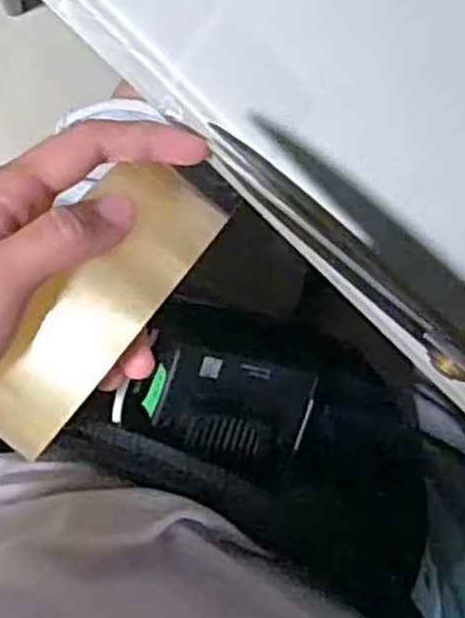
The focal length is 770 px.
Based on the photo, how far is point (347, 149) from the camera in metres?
0.299

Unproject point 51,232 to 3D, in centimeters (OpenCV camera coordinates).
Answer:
(-5.9, -2.5, 25.1)

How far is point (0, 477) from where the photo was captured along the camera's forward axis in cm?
38.4

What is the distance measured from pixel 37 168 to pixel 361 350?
251mm

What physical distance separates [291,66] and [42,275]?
125 mm

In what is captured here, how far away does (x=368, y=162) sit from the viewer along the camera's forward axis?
301mm

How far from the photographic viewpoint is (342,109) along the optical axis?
0.298 meters

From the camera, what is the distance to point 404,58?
300 millimetres

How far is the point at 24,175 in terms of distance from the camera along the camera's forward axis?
26.9 cm

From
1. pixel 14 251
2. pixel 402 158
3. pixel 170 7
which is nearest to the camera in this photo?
pixel 14 251

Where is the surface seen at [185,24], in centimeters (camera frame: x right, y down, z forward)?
(-1.7, -10.6, 27.7)

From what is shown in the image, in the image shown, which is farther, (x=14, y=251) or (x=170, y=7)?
(x=170, y=7)

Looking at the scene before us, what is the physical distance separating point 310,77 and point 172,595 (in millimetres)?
203

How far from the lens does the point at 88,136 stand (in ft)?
0.913

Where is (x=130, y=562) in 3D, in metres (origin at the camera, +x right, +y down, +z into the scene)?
(-0.039, 0.096, 0.309)

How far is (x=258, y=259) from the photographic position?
434 mm

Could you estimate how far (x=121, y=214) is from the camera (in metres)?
0.272

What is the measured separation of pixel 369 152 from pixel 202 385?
0.136 meters

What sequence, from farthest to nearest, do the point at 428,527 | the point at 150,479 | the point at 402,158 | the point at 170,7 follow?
the point at 428,527, the point at 150,479, the point at 402,158, the point at 170,7

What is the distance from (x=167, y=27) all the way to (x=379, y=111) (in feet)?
0.293

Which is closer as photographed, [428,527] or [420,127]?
[420,127]

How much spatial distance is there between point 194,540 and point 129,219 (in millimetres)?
144

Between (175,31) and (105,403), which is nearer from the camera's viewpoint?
(175,31)
